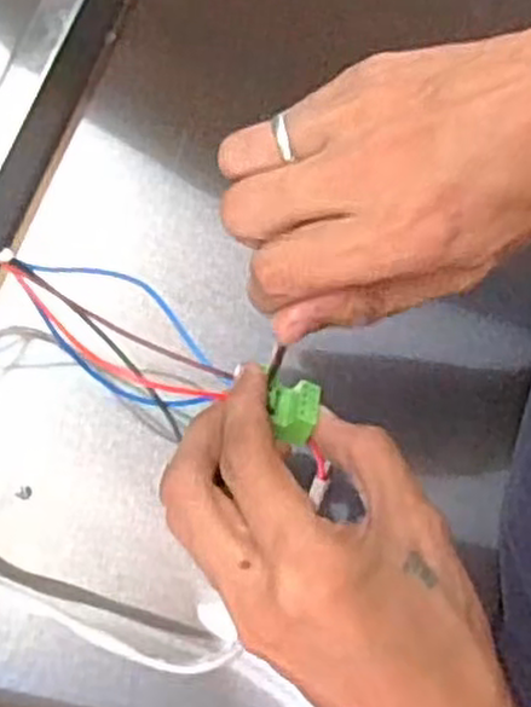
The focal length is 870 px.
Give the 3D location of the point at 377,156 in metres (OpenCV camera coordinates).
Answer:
(0.036, -0.063, 0.275)

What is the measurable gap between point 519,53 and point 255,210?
0.10 metres

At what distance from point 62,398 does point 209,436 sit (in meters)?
0.15

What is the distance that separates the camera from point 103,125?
47.2 centimetres

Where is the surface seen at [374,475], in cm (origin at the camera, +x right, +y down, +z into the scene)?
(4.0, 4.4, 32.4)

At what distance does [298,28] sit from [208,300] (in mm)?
181

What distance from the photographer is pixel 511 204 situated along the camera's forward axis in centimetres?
27.9

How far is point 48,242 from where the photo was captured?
45.1 cm

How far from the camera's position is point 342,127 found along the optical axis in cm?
28.5

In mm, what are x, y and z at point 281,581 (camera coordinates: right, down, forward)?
(5, 69, 273)

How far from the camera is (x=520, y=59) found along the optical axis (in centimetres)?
28.7

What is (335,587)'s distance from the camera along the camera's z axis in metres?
0.27

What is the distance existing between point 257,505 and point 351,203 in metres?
0.10

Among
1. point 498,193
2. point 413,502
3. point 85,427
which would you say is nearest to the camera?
point 498,193

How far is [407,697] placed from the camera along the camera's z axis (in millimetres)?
277

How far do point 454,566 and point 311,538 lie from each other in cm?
5.7

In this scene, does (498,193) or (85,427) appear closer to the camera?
(498,193)

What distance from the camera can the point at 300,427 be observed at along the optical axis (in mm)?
348

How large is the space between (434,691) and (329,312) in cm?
12.4

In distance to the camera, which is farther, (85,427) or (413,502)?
(85,427)

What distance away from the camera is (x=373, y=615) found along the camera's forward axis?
0.28 meters

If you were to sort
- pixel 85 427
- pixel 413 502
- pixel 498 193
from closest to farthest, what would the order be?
pixel 498 193 → pixel 413 502 → pixel 85 427
